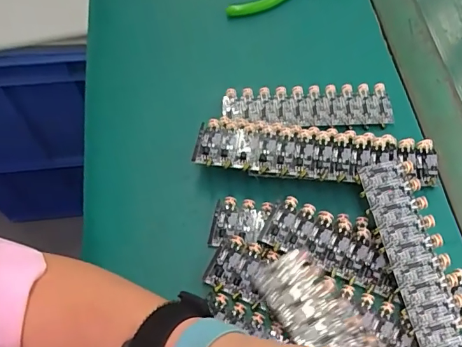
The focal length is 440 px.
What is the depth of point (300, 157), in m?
0.363
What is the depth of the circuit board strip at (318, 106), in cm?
40.6
